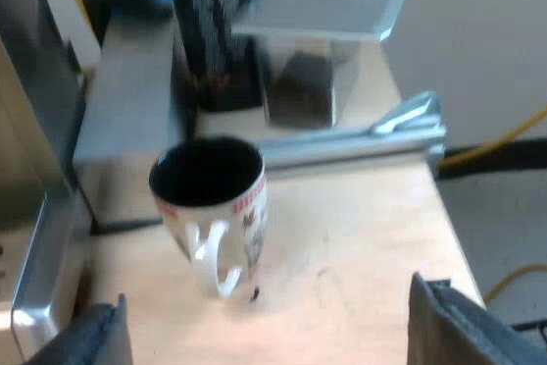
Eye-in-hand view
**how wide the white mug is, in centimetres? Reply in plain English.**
Just about 7 cm.

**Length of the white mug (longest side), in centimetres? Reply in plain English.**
It measures roughly 11 cm.

